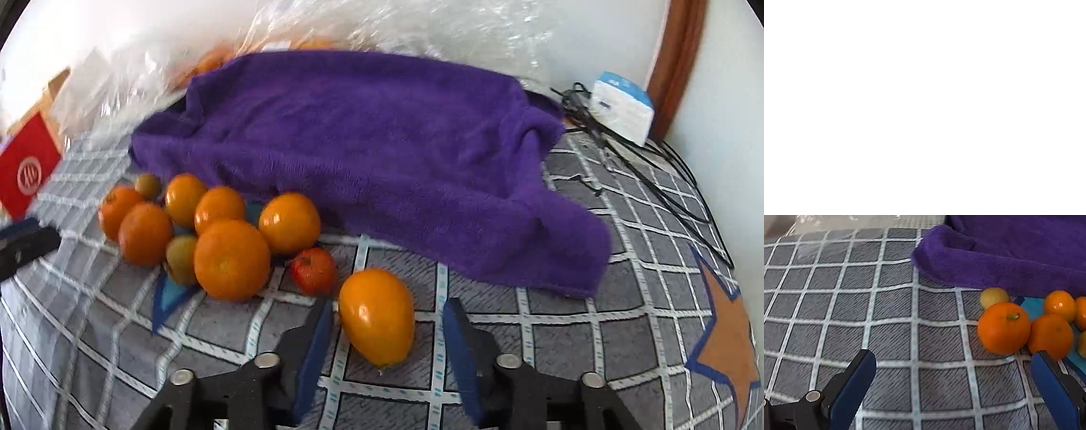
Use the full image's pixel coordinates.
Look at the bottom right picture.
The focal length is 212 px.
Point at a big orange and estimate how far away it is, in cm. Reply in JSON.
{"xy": [1004, 327], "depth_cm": 14.8}
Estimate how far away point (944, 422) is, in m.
0.124
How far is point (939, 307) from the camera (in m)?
0.191
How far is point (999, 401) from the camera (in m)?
0.136
